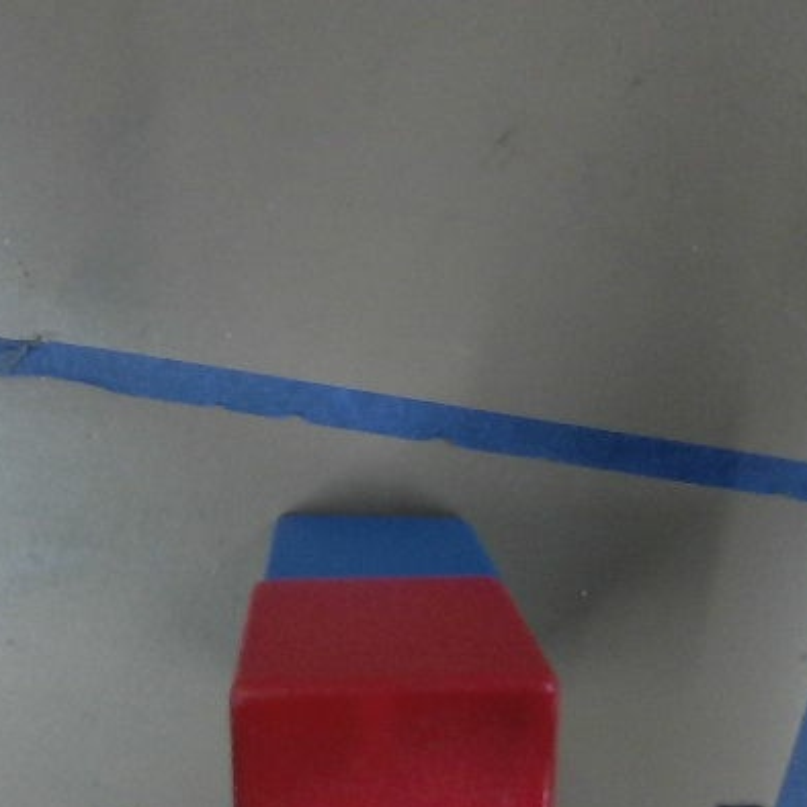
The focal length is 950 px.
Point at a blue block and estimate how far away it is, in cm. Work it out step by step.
Pixel: (375, 543)
Opposite edges: (271, 546), (482, 546)
Size in the image = 482 − 271 = 211 px
Physical size ≈ 4.8 cm
Depth = focal length × physical size ÷ size in the image = 950 × 4.8 ÷ 211 = 21.6 cm
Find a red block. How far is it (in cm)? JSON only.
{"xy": [392, 769], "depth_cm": 14.4}
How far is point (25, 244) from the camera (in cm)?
21.7
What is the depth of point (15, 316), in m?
0.221
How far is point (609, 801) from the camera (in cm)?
25.8
